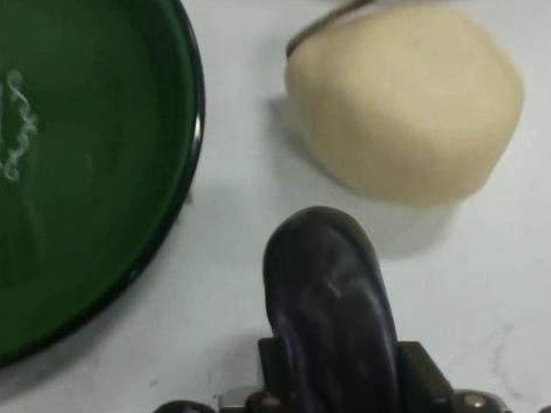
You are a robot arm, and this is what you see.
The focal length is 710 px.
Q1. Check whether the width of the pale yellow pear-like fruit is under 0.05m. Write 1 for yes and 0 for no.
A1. 0

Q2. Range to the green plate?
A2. about 0.306m

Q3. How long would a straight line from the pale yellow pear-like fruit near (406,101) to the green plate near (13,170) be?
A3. about 0.165m

